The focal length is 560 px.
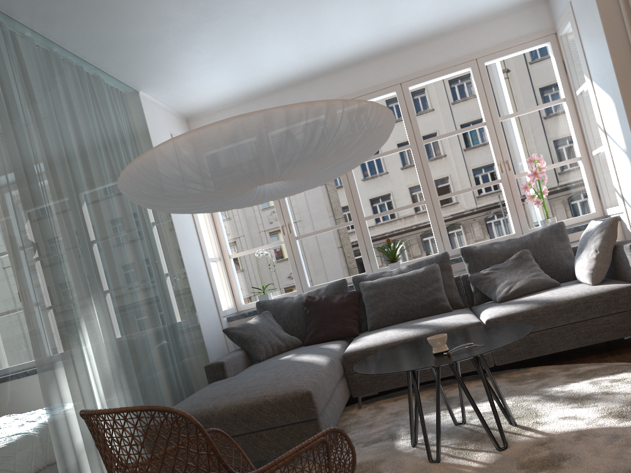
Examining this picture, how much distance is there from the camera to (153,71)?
4.35 metres

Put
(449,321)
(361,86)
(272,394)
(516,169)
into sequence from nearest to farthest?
(272,394) < (449,321) < (361,86) < (516,169)

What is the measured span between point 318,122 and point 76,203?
67.2 inches

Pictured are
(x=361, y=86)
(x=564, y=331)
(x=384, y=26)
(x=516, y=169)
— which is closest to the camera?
(x=564, y=331)

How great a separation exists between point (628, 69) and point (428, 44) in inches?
69.6

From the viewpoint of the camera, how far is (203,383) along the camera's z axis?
4234 millimetres

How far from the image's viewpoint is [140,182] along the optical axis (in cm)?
255

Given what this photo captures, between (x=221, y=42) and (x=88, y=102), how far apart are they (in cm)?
106

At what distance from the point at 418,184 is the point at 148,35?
56.7 meters

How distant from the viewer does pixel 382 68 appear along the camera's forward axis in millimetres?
5241

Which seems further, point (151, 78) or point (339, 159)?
point (151, 78)

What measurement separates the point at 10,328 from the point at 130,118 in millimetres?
2276

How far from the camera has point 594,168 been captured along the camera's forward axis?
15.8ft

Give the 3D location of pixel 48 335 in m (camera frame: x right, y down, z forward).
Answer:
(-1.31, 0.49, 2.71)

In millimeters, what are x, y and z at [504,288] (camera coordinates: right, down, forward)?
(1363, 375, 3975)

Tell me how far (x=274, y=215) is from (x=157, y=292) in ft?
198

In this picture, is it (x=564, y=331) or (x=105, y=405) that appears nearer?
(x=105, y=405)

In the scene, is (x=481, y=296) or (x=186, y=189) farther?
(x=481, y=296)

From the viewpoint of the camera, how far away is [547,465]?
208 cm

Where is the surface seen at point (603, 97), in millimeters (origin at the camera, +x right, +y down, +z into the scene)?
(2179, -1046, 4288)

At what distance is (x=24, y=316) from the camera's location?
8.49ft

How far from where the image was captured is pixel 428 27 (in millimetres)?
4949

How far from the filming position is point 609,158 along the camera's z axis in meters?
4.42
